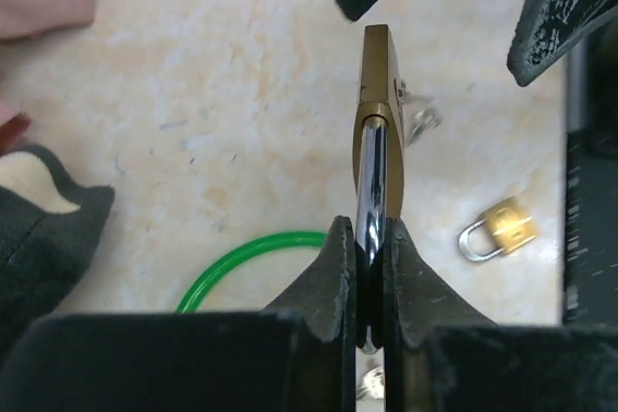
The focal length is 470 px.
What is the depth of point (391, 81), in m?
0.176
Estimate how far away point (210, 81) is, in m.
0.416
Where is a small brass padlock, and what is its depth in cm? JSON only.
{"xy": [505, 218], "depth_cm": 36.8}
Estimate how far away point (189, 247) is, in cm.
35.9
